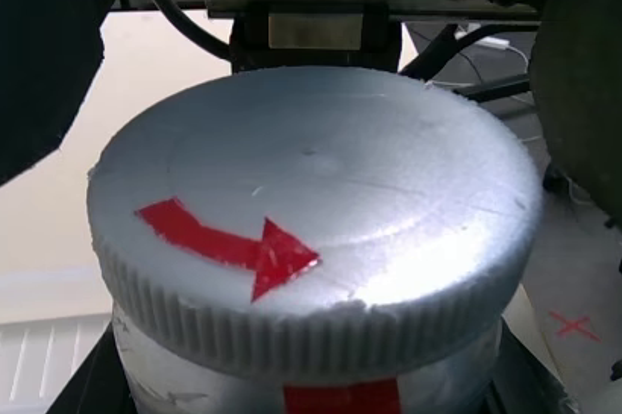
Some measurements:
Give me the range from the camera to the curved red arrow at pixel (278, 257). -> approx. 71 millimeters
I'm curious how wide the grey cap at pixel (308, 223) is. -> approx. 57 millimeters
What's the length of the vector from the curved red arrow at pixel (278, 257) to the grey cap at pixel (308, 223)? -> approx. 7 millimeters
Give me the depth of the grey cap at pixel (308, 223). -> approx. 76 millimeters
